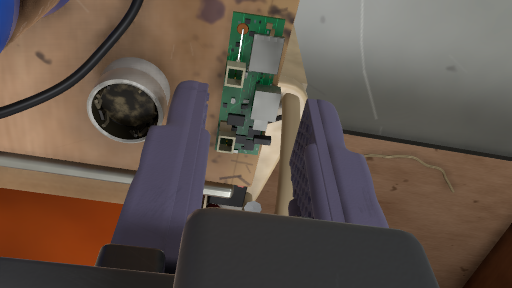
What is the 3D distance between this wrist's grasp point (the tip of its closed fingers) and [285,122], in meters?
0.30

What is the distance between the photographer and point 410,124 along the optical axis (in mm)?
1007

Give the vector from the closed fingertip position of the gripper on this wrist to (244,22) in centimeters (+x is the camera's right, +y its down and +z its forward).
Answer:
(-0.3, -3.7, 0.3)

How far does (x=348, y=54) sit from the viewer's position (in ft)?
2.97

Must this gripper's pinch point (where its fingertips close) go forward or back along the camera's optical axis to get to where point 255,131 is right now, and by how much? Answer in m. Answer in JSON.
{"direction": "forward", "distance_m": 0.029}

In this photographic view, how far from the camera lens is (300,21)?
33.96 inches

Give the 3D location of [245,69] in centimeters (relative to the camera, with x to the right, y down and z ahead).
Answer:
(-0.4, -2.8, 16.6)

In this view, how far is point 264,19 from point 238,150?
0.197 ft

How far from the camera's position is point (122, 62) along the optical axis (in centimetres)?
16.6

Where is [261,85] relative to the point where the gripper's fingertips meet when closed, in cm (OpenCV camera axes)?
(0.4, -1.6, 1.7)

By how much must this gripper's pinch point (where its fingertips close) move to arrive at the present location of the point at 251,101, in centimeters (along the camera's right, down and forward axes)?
(0.0, -1.0, 2.2)

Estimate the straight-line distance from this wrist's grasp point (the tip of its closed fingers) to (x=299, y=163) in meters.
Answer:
0.02

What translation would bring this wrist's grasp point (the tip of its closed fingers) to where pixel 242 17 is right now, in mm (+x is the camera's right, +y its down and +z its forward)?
(-3, -38, 1)

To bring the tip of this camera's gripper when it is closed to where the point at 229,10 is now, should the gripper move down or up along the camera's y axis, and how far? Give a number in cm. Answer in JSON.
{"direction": "up", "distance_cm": 4.1}

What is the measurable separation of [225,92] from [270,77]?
1.9cm

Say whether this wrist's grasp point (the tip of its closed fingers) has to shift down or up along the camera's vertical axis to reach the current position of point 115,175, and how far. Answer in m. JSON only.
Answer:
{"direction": "down", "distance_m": 0.021}

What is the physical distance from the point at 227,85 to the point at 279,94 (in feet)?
0.07

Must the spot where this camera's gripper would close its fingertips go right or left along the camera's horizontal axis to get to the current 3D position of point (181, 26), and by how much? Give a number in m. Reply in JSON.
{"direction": "left", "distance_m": 0.026}

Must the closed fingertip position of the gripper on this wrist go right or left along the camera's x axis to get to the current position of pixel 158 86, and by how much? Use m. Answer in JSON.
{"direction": "left", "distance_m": 0.035}

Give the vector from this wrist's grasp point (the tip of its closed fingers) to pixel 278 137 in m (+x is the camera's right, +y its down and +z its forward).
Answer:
(0.027, 0.000, 0.353)
